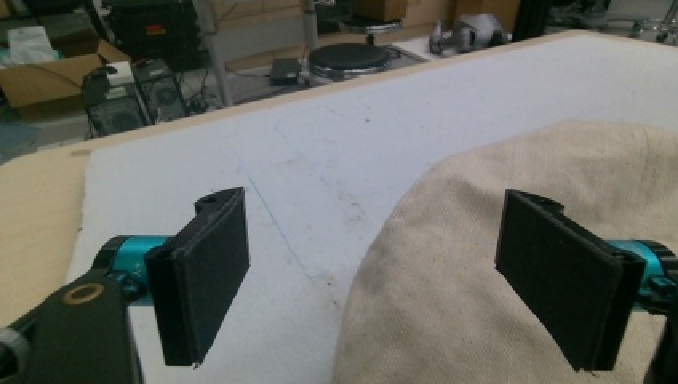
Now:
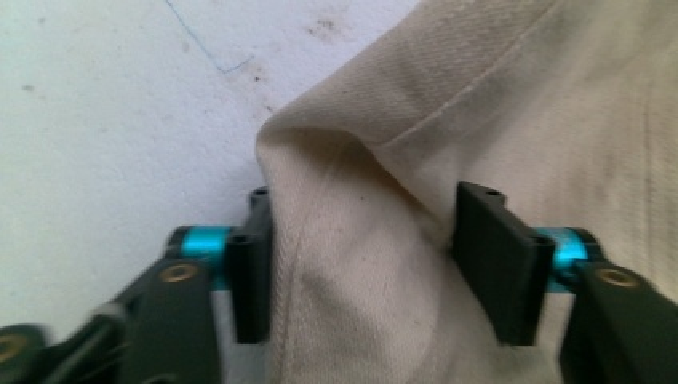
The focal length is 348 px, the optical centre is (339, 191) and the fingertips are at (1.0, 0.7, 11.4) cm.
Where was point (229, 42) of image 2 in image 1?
[315, 261]
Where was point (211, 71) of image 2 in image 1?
[302, 276]
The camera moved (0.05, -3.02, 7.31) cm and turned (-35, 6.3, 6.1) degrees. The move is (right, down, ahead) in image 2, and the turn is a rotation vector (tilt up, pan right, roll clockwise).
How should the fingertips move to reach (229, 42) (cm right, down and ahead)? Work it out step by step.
Same point in image 1: (315, 261)
Lens distortion: small
With the camera's turn undone = (315, 261) rotated by (35, -6.3, -6.1) degrees = (268, 43)
Parallax in x = 268 - 229 = 39 px
Pixels from centre = 268 - 339 = -71 px
Depth = (focal length · move right - pixels from centre · move ahead) / parallax = (348 · 0.05 - (-71) · 7.31) / 39 = (17.4 - (-519.01)) / 39 = 536.41 / 39 = 13.8 cm
Right of the camera = (x - centre x) · depth / focal length = (229 - 339) · 13.8 / 348 = -4.4 cm
Down from the camera = (y - centre y) · depth / focal length = (42 - 191) · 13.8 / 348 = -5.9 cm
Offset = (right, down, depth) - fingertips = (-4.4, -5.9, 13.8) - (1.0, 0.7, 11.4) = (-5.4, -6.6, 2.4) cm
Would the fingertips close on that exact spot? no
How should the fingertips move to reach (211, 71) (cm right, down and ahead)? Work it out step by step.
Same point in image 1: (302, 276)
Lens distortion: small
With the camera's turn undone = (302, 276) rotated by (35, -6.3, -6.1) degrees = (257, 61)
Parallax in x = 257 - 211 = 46 px
Pixels from centre = 257 - 339 = -82 px
Depth = (focal length · move right - pixels from centre · move ahead) / parallax = (348 · 0.05 - (-82) · 7.31) / 46 = (17.4 - (-599.42)) / 46 = 616.82 / 46 = 13.4 cm
Right of the camera = (x - centre x) · depth / focal length = (211 - 339) · 13.4 / 348 = -4.9 cm
Down from the camera = (y - centre y) · depth / focal length = (71 - 191) · 13.4 / 348 = -4.6 cm
Offset = (right, down, depth) - fingertips = (-4.9, -4.6, 13.4) - (1.0, 0.7, 11.4) = (-5.9, -5.3, 2.0) cm
Would the fingertips close on that exact spot? no
